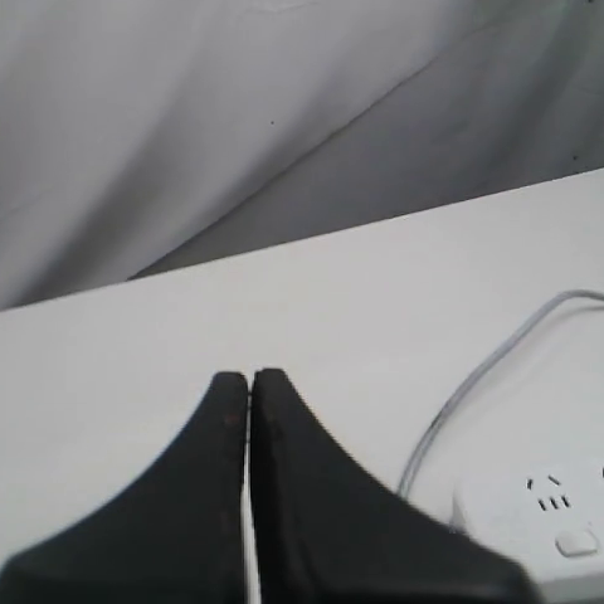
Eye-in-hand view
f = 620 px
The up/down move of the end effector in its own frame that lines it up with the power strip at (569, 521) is 16.4 cm down.
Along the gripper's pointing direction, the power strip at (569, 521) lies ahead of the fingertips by 16.0 cm.
